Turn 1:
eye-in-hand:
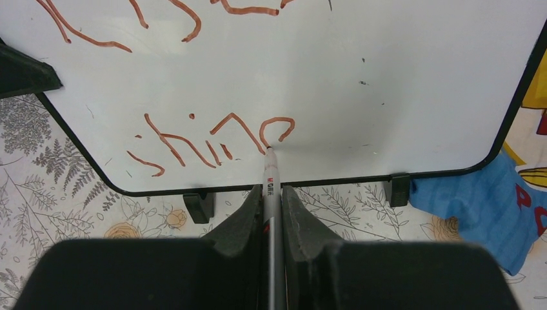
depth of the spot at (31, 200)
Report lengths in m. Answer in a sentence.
The spot at (31, 200) has a depth from the camera of 0.274 metres.
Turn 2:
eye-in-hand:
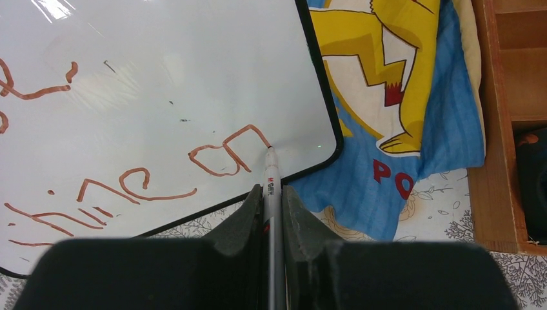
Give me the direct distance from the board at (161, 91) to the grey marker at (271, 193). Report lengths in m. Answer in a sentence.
In the real scene, the board at (161, 91) and the grey marker at (271, 193) are separated by 0.090 metres, point to point.
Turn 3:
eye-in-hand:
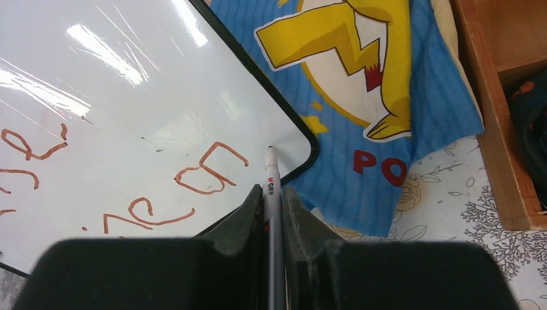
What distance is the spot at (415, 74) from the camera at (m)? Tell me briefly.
The scene depth at the spot at (415, 74) is 0.203 metres.
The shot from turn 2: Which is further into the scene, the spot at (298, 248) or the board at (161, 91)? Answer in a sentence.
Comparing the spot at (298, 248) with the board at (161, 91), the object at greater depth is the board at (161, 91).
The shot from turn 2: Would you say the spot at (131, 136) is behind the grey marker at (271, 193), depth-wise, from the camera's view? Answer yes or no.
Yes
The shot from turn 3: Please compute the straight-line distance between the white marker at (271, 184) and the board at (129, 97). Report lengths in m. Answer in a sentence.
The segment joining the white marker at (271, 184) and the board at (129, 97) has a length of 0.111 metres.
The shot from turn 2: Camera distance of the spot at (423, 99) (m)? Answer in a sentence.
Measured from the camera, the spot at (423, 99) is 0.224 metres away.
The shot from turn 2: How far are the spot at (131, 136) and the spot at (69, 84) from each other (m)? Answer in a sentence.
The spot at (69, 84) lies at a distance from the spot at (131, 136) of about 0.042 metres.
